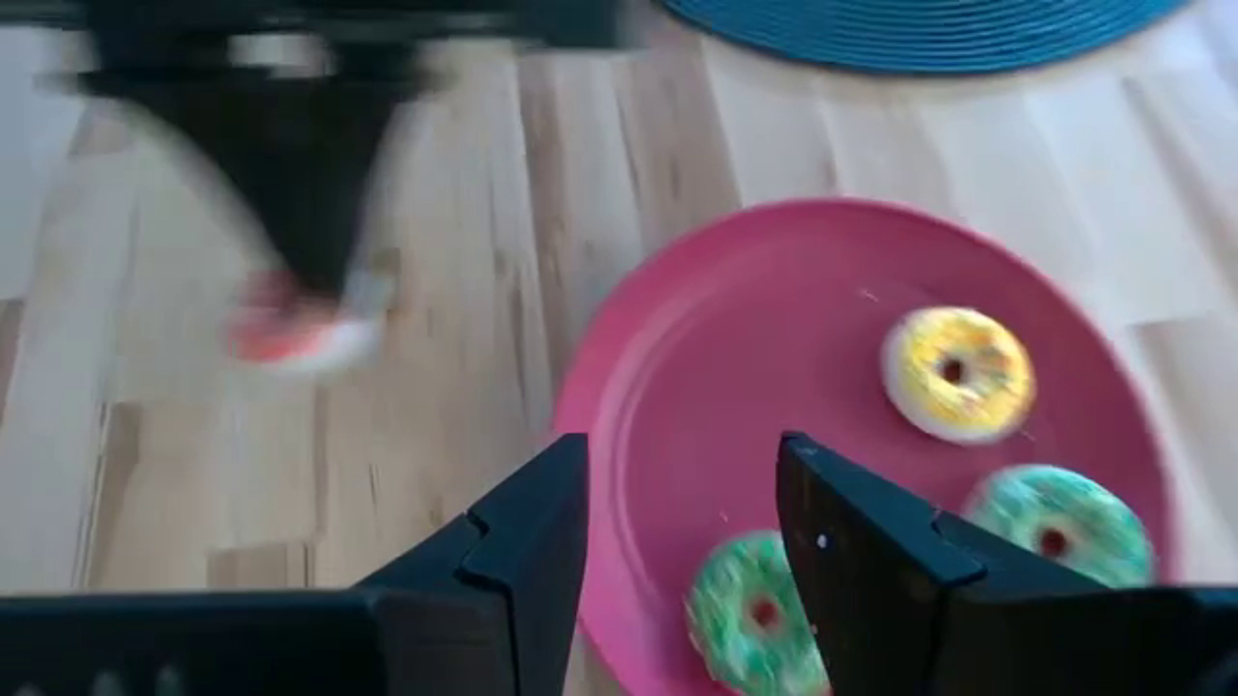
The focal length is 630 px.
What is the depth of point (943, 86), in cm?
27.1
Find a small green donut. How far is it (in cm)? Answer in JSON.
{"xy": [1047, 509], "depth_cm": 19.2}
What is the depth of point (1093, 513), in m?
0.188
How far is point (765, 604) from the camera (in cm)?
19.0
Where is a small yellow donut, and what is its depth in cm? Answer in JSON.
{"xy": [956, 366], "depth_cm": 21.5}
